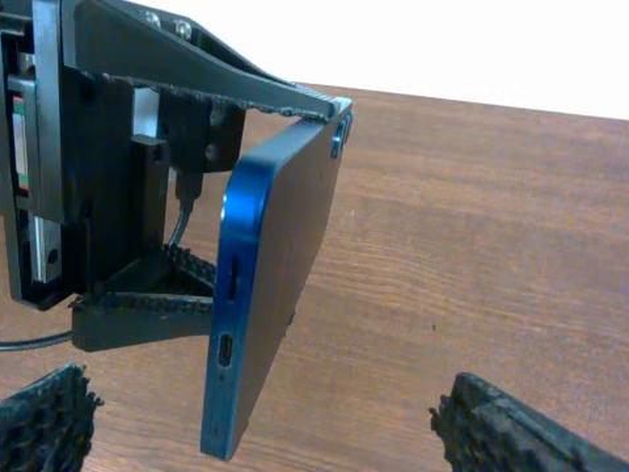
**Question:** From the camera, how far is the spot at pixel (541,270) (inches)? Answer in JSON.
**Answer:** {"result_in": 15.3}

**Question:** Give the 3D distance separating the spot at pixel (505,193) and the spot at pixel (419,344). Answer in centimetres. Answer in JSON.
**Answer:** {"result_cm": 17.8}

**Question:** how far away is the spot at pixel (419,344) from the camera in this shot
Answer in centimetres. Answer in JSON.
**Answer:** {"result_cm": 35.6}

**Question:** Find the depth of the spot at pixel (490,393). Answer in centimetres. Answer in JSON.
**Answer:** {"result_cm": 8.3}

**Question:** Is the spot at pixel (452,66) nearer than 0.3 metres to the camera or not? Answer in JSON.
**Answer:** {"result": false}

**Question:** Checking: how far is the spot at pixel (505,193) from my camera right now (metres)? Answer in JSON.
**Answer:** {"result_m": 0.430}

